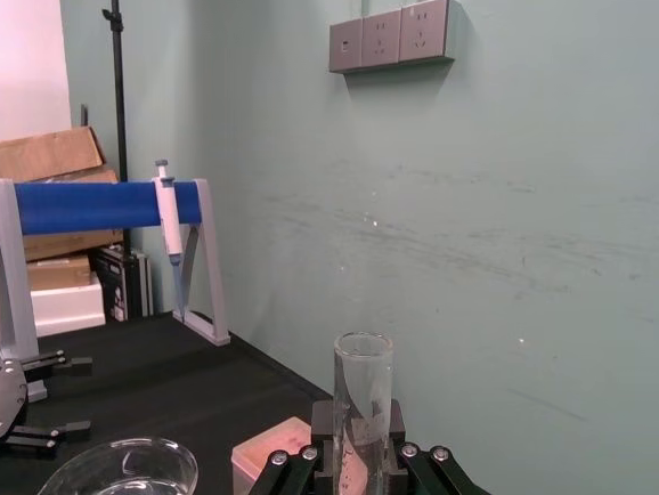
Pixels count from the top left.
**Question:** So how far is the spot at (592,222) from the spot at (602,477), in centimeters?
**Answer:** Approximately 36.7 centimeters.

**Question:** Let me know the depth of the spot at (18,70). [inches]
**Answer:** It's about 89.3 inches away.

